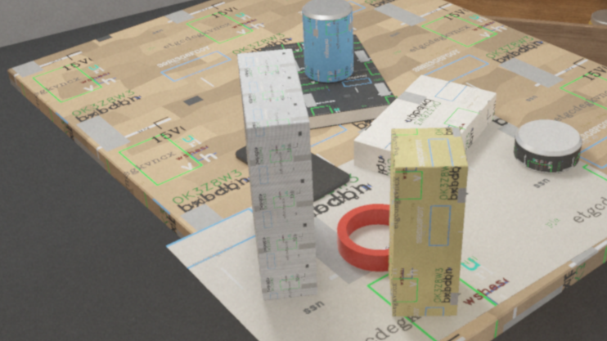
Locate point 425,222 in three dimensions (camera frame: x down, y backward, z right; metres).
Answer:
(0.051, -0.862, 0.120)

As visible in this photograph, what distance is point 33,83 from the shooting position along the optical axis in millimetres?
1406

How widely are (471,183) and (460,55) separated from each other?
0.358 meters

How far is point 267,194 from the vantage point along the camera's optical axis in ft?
2.901

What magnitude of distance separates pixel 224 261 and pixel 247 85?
229 millimetres

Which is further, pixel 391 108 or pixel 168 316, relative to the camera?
pixel 168 316

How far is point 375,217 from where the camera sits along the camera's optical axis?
1.061 metres

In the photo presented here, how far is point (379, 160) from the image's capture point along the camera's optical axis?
3.758 feet

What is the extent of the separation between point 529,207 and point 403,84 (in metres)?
0.344

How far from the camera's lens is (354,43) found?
1.423m

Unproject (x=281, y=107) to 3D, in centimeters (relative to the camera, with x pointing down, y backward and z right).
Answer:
(-6.2, -86.7, -2.2)

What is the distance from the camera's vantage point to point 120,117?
130.7 centimetres

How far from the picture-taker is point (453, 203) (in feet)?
2.783

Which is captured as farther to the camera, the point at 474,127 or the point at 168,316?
the point at 168,316

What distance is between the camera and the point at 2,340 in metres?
1.979

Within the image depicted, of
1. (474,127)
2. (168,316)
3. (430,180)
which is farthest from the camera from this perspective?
(168,316)

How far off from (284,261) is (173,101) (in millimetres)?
483

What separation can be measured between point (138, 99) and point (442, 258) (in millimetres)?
638

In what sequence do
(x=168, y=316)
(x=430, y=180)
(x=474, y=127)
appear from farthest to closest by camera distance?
1. (x=168, y=316)
2. (x=474, y=127)
3. (x=430, y=180)

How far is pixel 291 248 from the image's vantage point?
0.928 m

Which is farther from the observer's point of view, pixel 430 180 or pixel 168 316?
pixel 168 316

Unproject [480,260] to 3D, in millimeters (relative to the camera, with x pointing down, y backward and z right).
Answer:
(103, -1005, 203)

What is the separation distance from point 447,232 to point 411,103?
385mm
